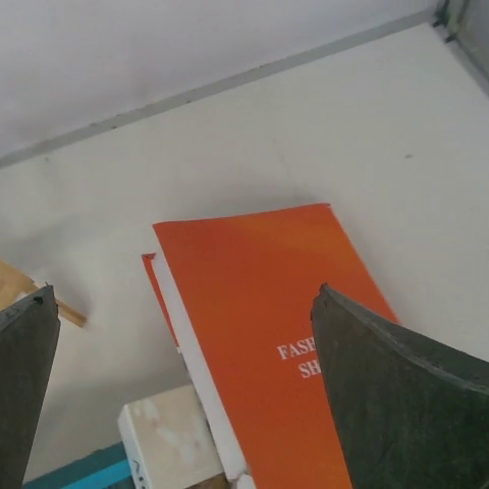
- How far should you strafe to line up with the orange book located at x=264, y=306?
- Something like 5.6 cm right.
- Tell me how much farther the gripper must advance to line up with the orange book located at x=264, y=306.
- Still 8.7 cm.
